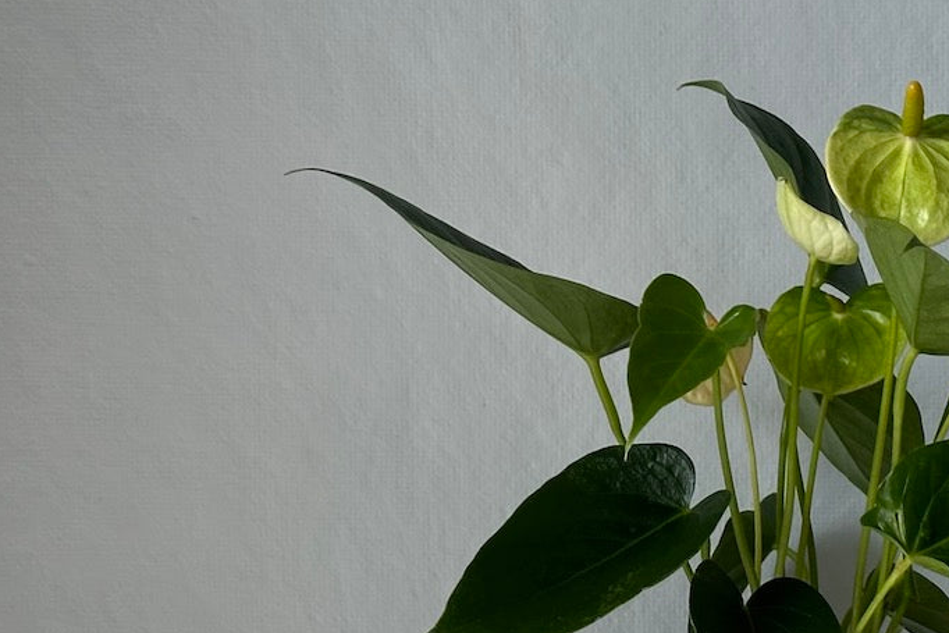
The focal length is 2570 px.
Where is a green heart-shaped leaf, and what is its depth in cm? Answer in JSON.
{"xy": [518, 283], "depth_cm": 82.2}
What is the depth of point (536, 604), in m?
0.81
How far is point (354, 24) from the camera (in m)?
1.01
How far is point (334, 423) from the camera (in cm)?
101.2
